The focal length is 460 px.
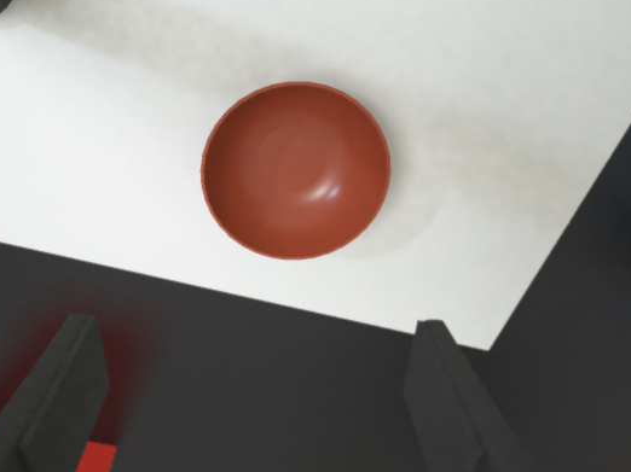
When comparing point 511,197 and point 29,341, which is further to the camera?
point 29,341

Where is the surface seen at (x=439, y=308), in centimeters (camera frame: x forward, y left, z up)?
(53.6, -13.6, -8.0)

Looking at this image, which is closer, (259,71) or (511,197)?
(259,71)

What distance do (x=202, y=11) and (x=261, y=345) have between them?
1295 mm

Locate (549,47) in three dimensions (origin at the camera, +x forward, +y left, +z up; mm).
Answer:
(413, -198, 162)

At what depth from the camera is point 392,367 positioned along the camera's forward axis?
5.351ft

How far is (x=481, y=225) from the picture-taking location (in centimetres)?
49.0

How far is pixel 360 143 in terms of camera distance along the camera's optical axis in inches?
16.14

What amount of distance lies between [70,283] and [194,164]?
1.14 metres

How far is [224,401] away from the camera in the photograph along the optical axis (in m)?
1.64

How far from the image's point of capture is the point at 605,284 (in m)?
1.54

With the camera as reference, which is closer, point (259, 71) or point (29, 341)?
point (259, 71)

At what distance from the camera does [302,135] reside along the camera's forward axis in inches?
16.60

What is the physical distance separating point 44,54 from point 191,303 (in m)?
1.14

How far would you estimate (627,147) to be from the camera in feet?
4.36

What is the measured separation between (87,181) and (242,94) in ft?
0.57

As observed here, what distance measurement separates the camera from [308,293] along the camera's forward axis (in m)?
0.51
